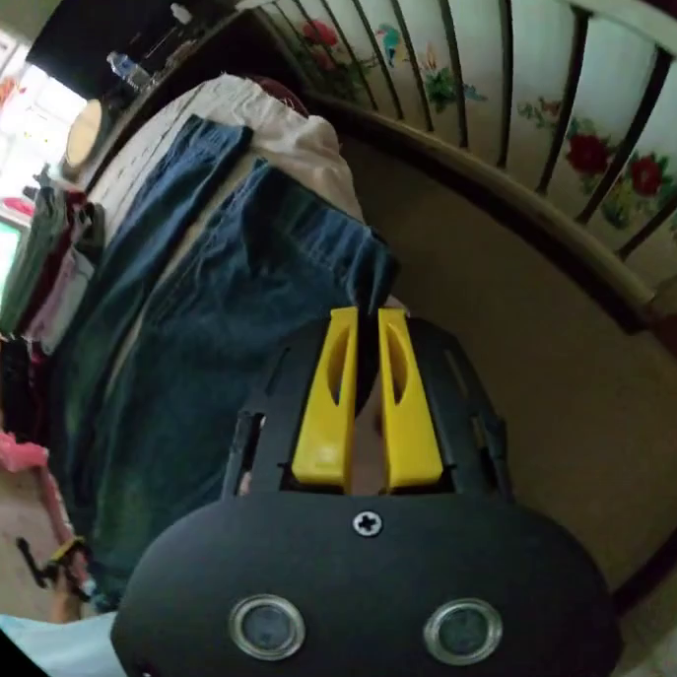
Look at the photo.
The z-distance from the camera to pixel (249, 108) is 31.2 centimeters.
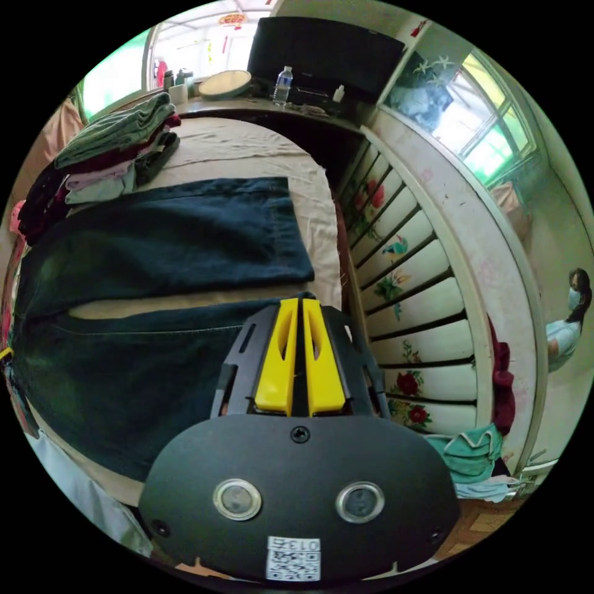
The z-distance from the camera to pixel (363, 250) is 85.8 centimeters.
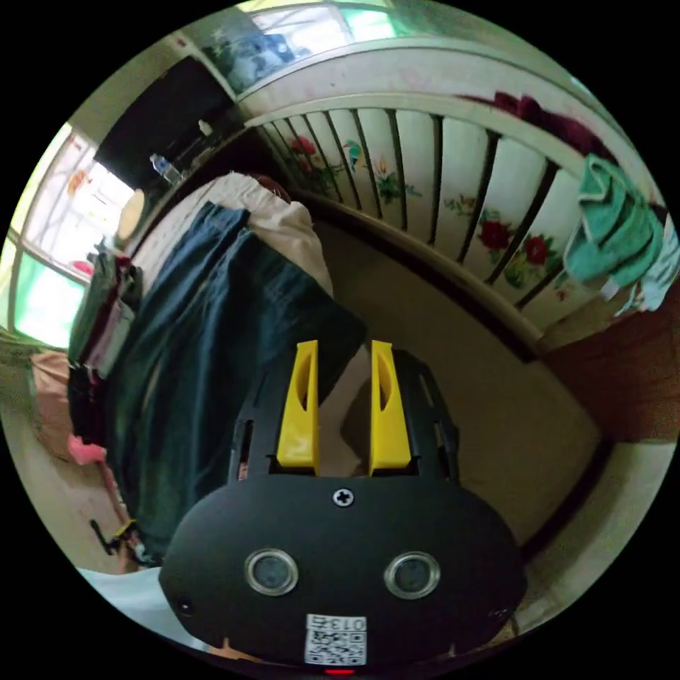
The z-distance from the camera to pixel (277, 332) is 20.7 centimeters.
